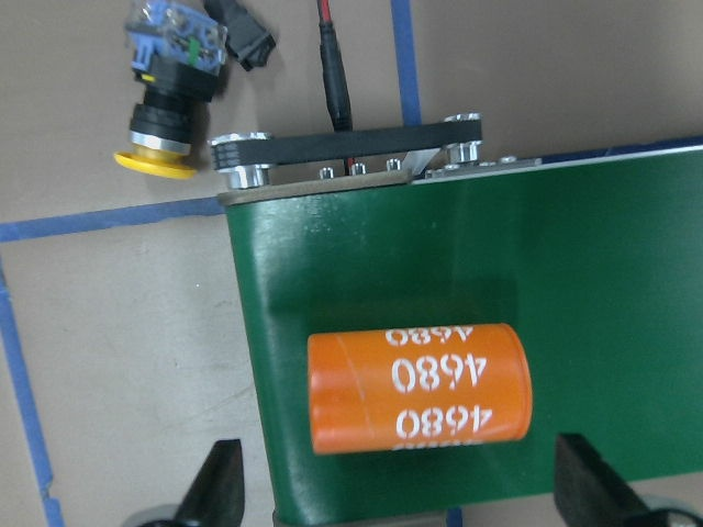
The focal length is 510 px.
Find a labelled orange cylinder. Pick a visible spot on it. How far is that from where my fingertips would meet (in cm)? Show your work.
Where the fingertips would meet: at (394, 448), depth ≈ 16.0 cm
Labelled orange cylinder: at (443, 384), depth ≈ 17.9 cm
Forward = object depth - fingertip depth = 17.9 - 16.0 = 1.9 cm
Right of the fingertips ≈ 1.9 cm
Down from the fingertips ≈ -1.5 cm
Total distance = √(forward² + right² + down²) = √(1.9² + 1.9² + (-1.5)²) = 3.1 cm
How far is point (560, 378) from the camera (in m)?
0.228
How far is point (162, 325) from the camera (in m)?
0.289
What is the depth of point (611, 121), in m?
0.282
